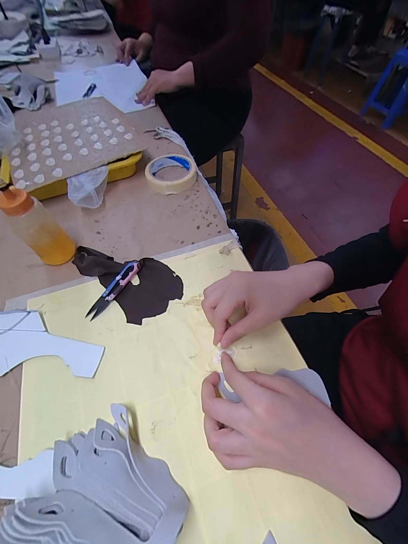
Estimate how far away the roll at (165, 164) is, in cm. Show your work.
Edge pixels: (145, 174), (196, 174)
Real size ~ 10.2 cm
Size in the image = 196 - 145 = 51 px
Focal length ~ 240 px
Depth = focal length * real size / size in the image = 240 * 10.2 / 51 = 48.0 cm
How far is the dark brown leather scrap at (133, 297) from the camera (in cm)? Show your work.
Edge pixels: (80, 246), (150, 318)
Real size ~ 14.6 cm
Size in the image = sqrt((150 - 80)**2 + (318 - 246)**2) = 100 px
Depth = focal length * real size / size in the image = 240 * 14.6 / 100 = 35.0 cm
